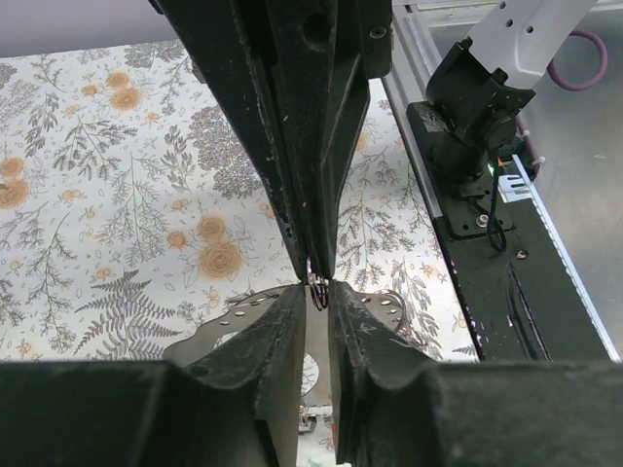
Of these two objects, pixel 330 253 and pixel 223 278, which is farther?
pixel 223 278

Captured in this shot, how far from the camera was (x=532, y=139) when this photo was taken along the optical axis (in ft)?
1.713

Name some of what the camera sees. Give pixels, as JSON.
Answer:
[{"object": "keyring", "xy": [316, 293]}]

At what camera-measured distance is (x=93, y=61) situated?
59.8cm

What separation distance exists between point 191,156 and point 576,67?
1.801ft

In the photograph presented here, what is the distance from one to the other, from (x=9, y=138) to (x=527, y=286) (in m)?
0.635

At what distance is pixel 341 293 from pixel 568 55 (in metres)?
0.659

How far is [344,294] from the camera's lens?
0.402ft

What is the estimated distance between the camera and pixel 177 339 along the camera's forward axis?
0.405m

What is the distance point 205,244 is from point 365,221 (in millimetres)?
177

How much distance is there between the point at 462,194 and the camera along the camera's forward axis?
46.3 centimetres

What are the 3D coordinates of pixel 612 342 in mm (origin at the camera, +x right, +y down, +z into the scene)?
(294, 107, 395)

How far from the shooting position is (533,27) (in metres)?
0.329

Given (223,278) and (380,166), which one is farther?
(380,166)

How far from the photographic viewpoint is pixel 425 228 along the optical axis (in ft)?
1.518

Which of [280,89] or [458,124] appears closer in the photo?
[280,89]

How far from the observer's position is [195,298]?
0.425 meters

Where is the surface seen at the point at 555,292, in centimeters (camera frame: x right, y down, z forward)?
(25.0, 6.0, 42.0)
